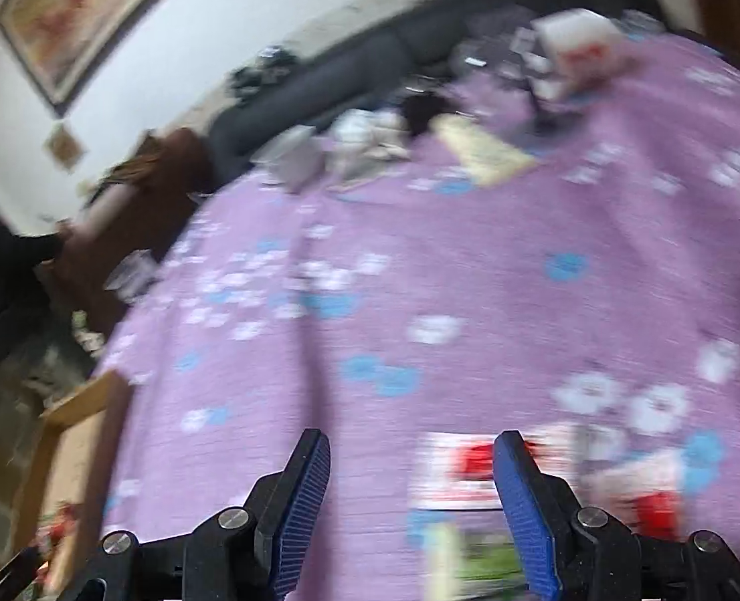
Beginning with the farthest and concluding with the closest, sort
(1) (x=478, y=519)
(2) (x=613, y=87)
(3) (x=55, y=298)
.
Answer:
(3) (x=55, y=298) > (2) (x=613, y=87) > (1) (x=478, y=519)

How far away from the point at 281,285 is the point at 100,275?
1285 mm

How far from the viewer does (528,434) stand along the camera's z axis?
0.555 ft

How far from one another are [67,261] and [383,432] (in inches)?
57.24

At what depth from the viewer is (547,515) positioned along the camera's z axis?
0.07 meters

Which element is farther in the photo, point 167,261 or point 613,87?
point 167,261

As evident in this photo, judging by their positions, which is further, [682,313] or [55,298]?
[55,298]

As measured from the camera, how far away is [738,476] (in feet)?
0.30

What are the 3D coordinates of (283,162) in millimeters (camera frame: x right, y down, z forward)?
(-115, -182, 511)

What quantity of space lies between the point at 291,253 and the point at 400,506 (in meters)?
0.29

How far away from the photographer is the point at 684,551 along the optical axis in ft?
0.17

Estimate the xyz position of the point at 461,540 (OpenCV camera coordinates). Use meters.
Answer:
(0.034, 0.091, 0.134)

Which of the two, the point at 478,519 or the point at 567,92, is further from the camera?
the point at 567,92

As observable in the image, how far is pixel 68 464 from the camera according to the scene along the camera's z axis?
382mm

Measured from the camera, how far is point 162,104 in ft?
5.71

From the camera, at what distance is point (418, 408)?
21.2 cm

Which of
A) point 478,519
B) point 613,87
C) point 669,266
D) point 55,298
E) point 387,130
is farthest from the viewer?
point 55,298

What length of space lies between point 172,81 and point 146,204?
70.2 cm

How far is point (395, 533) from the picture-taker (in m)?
0.17

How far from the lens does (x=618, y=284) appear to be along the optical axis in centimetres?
19.2

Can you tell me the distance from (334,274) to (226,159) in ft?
5.02

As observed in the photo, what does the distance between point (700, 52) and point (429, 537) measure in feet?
1.82

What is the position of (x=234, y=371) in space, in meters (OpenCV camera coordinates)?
(-0.113, 0.057, 0.326)
